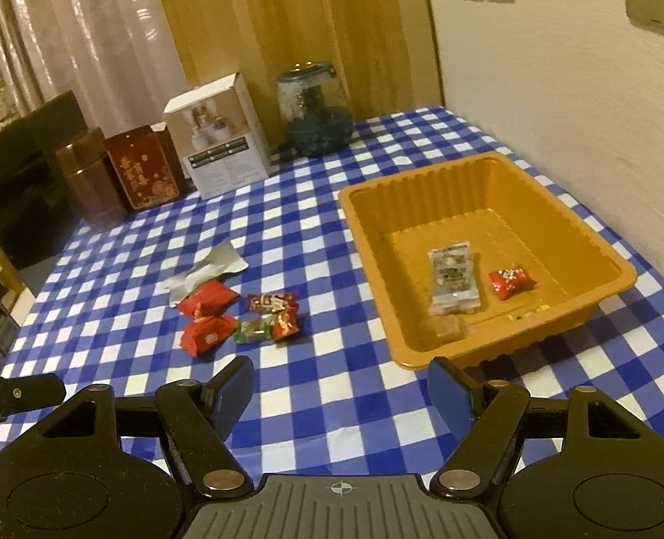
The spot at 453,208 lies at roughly 478 mm from the camera.
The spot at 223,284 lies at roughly 493 mm from the camera.
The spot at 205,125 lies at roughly 622 mm from the camera.
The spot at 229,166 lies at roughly 674 mm from the camera.
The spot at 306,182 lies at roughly 651 mm from the camera.
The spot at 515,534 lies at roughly 43 mm from the camera.
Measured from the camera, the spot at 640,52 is 252 mm away.
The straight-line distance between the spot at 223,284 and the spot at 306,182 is 245 mm.
